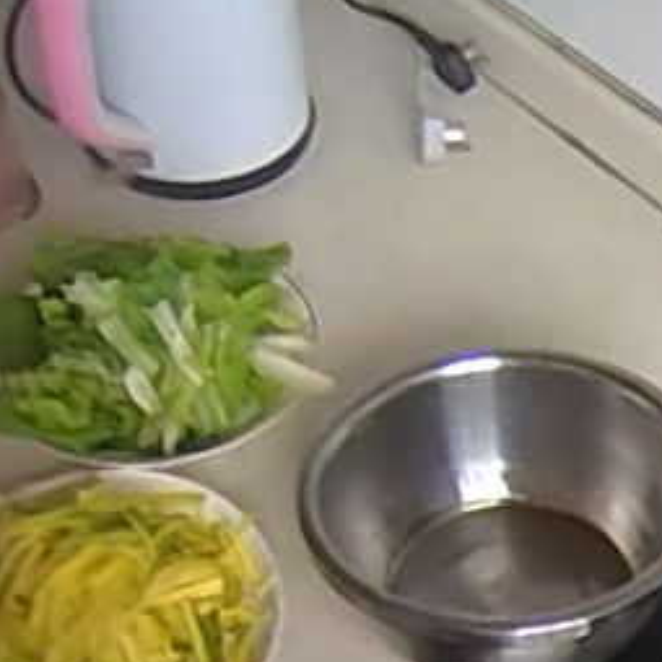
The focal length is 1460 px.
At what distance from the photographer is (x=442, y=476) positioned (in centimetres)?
80.8

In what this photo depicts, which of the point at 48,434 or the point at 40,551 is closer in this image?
the point at 40,551

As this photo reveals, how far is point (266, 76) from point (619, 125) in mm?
261

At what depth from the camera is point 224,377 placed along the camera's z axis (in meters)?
0.819

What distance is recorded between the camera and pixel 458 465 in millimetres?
809

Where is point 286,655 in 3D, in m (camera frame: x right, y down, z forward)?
(-0.023, 0.168, 0.757)

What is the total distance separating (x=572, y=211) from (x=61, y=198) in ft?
1.210

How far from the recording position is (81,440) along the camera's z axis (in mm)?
803

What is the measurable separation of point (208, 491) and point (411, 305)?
252mm

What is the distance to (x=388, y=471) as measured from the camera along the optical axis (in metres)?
0.791

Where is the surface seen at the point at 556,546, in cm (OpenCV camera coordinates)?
(12.5, 11.9, 79.7)

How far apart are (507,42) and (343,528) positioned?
0.489 meters

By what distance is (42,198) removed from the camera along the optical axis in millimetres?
1086

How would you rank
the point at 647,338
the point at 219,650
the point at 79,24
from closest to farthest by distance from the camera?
the point at 219,650
the point at 647,338
the point at 79,24

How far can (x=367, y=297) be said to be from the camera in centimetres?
100.7

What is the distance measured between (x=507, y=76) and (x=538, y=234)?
156 millimetres

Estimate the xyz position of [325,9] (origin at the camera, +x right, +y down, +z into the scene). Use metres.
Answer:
(-0.003, -0.255, 1.172)

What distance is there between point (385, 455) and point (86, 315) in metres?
0.178

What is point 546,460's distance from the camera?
0.805m

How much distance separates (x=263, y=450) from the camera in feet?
2.683

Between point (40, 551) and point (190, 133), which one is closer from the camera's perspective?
point (40, 551)

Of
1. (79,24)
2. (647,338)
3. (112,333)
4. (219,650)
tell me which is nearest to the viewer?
(219,650)

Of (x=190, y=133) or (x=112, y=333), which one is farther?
(x=190, y=133)
